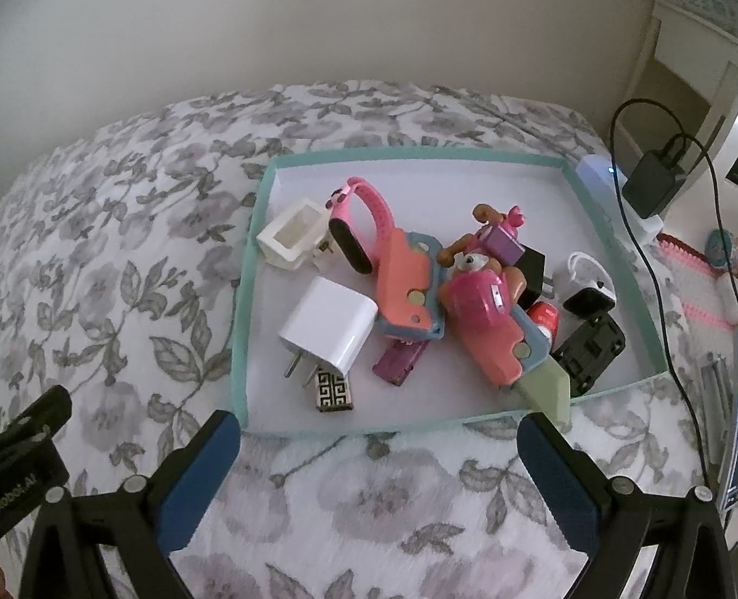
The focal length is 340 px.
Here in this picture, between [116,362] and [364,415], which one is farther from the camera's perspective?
[116,362]

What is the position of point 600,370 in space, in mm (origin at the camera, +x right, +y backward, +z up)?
(152, -178, -45)

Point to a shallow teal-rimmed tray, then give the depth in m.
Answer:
[253, 281], 0.224 m

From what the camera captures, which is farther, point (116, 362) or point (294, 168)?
point (294, 168)

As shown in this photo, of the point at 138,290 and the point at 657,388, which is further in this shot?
the point at 138,290

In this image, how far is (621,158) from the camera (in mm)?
417

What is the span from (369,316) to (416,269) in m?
0.047

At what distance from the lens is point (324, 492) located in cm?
17.3

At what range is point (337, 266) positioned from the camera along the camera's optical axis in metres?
0.248

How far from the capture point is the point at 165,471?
67 mm

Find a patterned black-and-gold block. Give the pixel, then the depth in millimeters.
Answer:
(335, 392), 186 millimeters

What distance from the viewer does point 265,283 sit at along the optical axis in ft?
0.797

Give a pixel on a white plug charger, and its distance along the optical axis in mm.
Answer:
[329, 333], 175 mm

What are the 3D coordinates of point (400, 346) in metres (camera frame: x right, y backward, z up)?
(0.019, -0.204, -0.029)

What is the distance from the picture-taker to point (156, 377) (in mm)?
209

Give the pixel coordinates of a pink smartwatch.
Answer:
(356, 227)

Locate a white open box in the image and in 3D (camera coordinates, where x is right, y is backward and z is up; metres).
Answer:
[294, 235], at (-0.053, -0.231, 0.046)

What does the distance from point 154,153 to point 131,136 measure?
5.30 inches

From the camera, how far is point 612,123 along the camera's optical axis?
0.211 meters

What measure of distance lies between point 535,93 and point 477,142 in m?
0.255

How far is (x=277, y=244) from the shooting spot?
0.226 metres

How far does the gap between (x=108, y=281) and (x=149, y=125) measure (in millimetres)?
340
